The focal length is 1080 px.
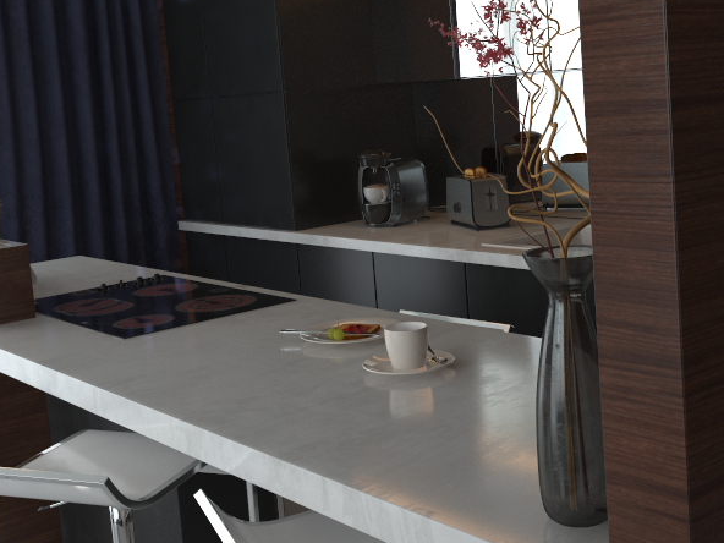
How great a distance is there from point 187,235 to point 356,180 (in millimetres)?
992

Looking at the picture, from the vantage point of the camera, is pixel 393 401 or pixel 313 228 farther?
pixel 313 228

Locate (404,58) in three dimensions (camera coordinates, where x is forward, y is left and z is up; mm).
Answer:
(4387, -173, 877)

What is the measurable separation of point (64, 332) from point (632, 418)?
1.93 m

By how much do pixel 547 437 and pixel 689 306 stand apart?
324 centimetres

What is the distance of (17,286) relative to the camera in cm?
297

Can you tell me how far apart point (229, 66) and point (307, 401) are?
9.32 ft

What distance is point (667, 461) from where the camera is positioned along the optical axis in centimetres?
112

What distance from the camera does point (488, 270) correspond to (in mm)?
3509

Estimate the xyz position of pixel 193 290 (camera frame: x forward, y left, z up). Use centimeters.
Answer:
(320, 49, -5)

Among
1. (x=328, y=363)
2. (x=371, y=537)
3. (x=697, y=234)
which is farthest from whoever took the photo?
(x=328, y=363)

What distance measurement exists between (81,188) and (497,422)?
349 cm

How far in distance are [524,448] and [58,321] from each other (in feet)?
5.49

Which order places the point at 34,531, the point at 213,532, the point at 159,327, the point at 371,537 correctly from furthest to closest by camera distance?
the point at 34,531, the point at 159,327, the point at 213,532, the point at 371,537

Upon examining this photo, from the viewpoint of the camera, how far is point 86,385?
2.25 m

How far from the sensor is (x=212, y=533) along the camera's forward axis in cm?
254

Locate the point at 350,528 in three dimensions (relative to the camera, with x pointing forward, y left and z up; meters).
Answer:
(1.72, 0.02, -0.40)

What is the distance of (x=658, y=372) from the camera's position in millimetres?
1113

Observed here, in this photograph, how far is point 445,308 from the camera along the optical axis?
371 cm

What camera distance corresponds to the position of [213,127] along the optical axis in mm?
4750

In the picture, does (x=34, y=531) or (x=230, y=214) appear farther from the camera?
(x=230, y=214)

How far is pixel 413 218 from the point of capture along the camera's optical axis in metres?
4.33

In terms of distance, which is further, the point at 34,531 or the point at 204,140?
the point at 204,140
